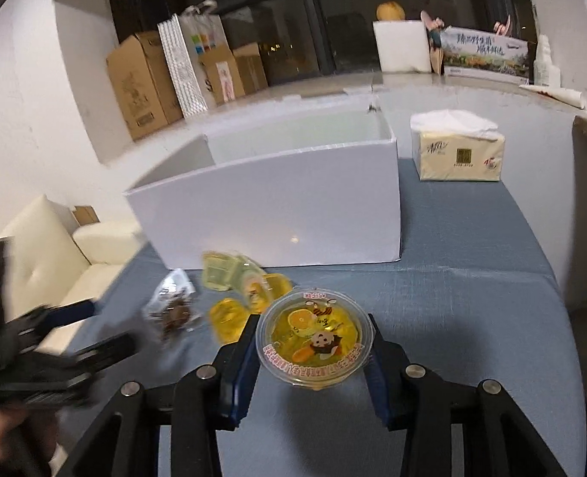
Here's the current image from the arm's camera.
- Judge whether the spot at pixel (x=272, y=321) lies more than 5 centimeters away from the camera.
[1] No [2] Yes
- 2
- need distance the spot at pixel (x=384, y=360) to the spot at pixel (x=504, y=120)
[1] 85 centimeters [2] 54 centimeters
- 2
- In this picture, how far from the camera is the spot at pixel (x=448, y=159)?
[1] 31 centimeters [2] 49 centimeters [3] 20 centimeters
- 1
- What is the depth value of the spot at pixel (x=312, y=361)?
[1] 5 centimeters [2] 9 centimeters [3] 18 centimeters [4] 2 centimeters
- 2
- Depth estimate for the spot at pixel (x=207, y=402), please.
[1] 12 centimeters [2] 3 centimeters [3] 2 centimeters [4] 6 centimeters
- 4
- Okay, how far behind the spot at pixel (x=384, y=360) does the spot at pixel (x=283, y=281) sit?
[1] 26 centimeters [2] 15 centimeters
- 2
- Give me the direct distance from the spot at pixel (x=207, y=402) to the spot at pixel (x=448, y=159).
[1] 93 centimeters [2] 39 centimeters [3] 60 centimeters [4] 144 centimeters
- 2
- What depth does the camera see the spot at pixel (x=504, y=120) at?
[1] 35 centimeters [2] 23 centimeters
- 1
